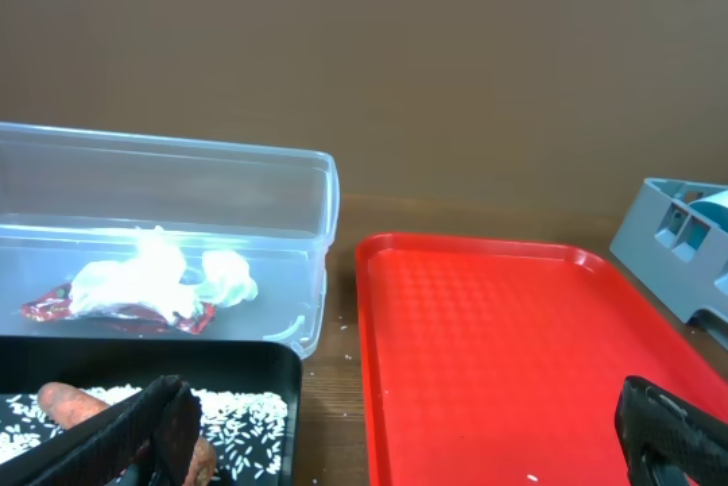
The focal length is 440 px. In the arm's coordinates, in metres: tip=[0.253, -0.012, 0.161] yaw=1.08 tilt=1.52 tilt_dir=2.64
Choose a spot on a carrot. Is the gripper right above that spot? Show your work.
Carrot: at (66, 404)
Where the gripper would land: below the image
Offset right in the image ≈ -0.173 m
Offset up in the image ≈ 0.105 m
Image right, in the arm's axes = (cos(yaw), sin(yaw)) = (cos(1.08), sin(1.08)) = (0.471, 0.882)
Image up, in the arm's axes = (-sin(yaw), cos(yaw)) = (-0.882, 0.471)
Move = offset right * image right + offset up * image up = -0.173 * (0.471, 0.882) + 0.105 * (-0.882, 0.471) = (-0.174, -0.103) m
Goal = tip + move = (0.253, -0.012) + (-0.174, -0.103) = (0.079, -0.115) m
Distance to move = sqrt((-0.174)^2 + (-0.103)^2) = 0.202 m
Lined up (within 0.02 m)? 0.202 >= 0.02, so no
